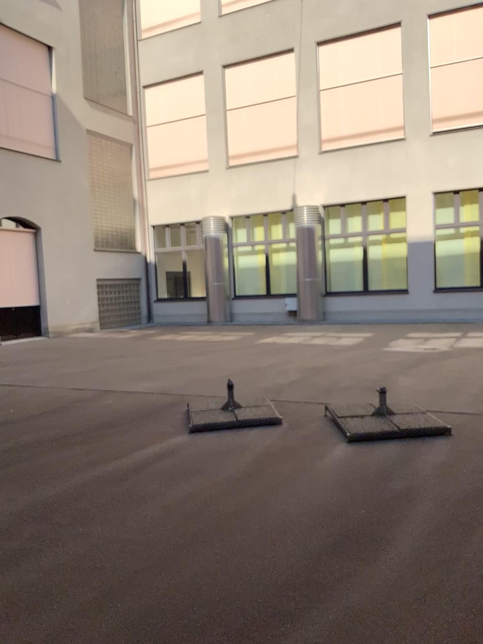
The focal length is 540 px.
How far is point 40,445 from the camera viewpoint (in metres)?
4.86

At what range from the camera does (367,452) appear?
4172mm

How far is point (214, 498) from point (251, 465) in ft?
1.99

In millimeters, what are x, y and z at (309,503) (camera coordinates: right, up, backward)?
(412, -1128, -3355)

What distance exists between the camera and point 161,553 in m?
2.85

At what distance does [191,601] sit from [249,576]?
311 mm

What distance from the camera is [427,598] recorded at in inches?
92.4

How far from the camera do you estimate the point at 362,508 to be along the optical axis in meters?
3.25

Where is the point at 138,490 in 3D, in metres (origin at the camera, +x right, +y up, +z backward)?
(-0.71, -1.16, -3.71)

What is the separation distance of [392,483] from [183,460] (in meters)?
1.60

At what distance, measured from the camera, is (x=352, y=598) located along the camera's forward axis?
2.37 m

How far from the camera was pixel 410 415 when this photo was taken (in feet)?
16.1

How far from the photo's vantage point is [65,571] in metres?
2.73

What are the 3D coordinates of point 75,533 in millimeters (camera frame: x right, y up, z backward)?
(-958, -1223, -3125)

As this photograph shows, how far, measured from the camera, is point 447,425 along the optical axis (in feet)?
15.2
